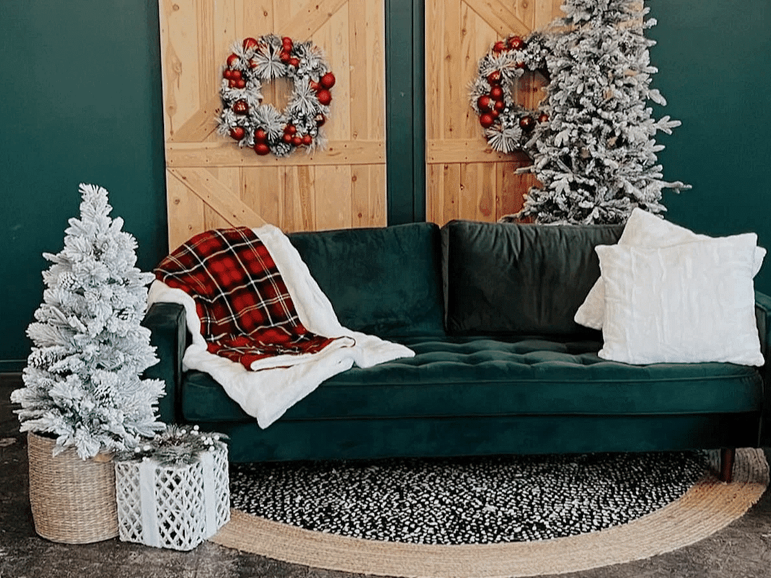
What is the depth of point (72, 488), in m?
3.139
